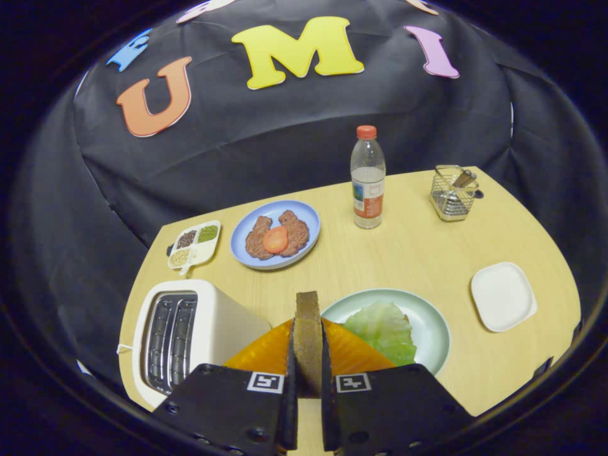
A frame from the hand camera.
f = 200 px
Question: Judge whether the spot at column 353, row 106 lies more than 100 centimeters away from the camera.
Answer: no

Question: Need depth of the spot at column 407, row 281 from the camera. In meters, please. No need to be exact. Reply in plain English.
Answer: Seen from the camera, the spot at column 407, row 281 lies at a depth of 0.30 meters.

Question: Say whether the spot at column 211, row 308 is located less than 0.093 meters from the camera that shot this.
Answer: no

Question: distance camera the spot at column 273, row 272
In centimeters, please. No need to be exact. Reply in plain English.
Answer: From where the picture was taken, the spot at column 273, row 272 is about 38 centimeters away.

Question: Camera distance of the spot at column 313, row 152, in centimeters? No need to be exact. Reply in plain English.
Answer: The z-distance from the camera to the spot at column 313, row 152 is 62 centimeters.

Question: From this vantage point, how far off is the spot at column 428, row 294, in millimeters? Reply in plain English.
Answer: The depth of the spot at column 428, row 294 is 268 millimeters.

